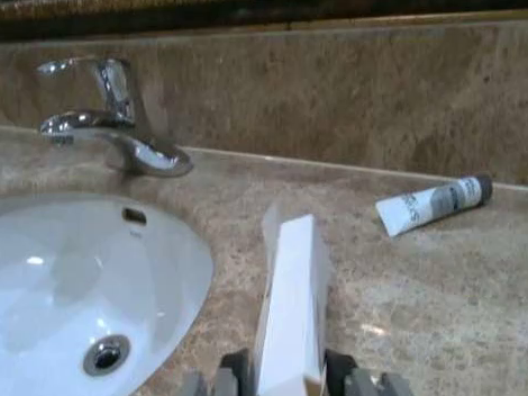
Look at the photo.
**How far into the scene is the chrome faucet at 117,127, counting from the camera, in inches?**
18.4 in

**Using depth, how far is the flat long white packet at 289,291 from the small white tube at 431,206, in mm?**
191 mm

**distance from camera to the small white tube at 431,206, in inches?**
13.7 in

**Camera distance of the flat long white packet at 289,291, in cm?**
23.5 cm

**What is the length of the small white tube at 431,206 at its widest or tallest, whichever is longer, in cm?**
11.7 cm

